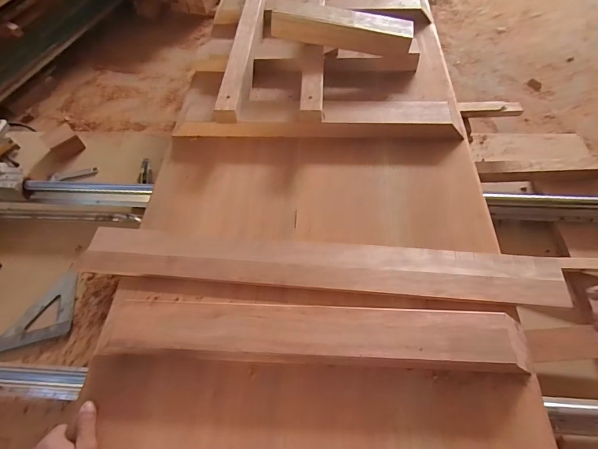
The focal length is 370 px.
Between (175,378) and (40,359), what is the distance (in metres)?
0.42

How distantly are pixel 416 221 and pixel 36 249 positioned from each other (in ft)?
2.90

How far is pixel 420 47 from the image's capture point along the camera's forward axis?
95.6 cm

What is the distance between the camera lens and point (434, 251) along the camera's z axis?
0.62m

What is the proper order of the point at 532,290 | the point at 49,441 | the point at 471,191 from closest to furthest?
the point at 49,441, the point at 532,290, the point at 471,191

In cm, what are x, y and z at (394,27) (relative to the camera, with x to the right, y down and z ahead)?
(21.2, -43.9, 82.4)

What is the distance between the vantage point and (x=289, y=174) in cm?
75.4

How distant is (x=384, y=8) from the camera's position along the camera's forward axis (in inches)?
39.85

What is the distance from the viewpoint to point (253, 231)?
2.212ft

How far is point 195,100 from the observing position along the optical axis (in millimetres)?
860

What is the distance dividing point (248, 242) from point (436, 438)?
40.0 cm

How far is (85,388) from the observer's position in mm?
537

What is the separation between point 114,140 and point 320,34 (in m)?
0.71

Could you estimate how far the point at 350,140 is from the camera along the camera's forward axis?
761 mm

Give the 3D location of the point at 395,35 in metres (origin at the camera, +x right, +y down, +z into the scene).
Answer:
(0.214, -0.419, 0.820)

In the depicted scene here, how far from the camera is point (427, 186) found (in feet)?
2.36

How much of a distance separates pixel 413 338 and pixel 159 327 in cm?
35.6

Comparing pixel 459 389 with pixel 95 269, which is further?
pixel 95 269

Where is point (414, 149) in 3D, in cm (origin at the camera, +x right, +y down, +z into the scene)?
(23.6, -15.2, 75.7)

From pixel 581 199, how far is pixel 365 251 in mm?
594

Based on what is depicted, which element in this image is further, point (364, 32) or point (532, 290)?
point (364, 32)

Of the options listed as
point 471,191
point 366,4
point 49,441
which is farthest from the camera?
point 366,4

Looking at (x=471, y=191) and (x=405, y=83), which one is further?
(x=405, y=83)
